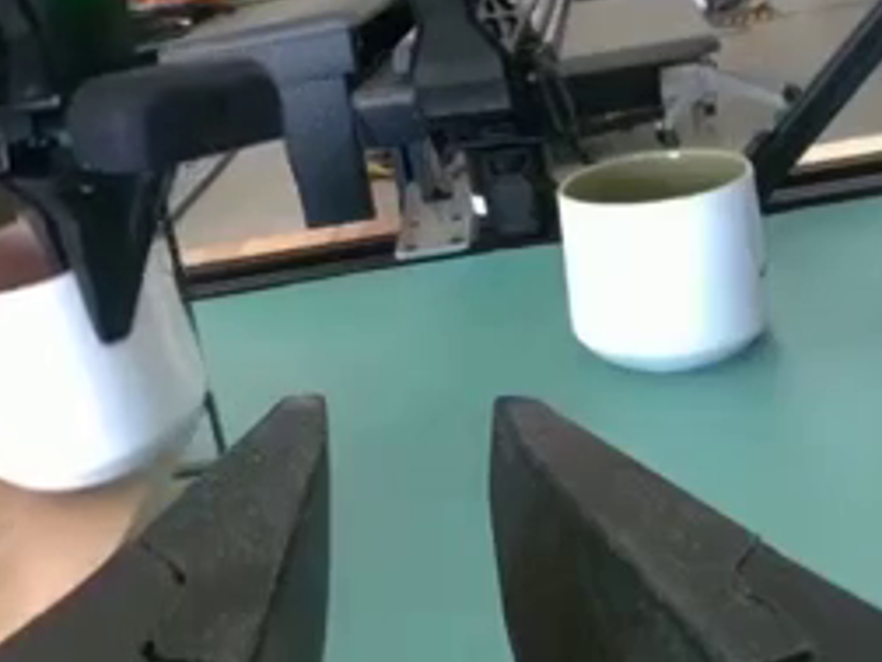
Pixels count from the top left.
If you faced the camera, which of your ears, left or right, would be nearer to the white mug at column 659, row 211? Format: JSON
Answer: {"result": "left"}
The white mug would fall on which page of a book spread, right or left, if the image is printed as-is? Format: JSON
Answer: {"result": "right"}
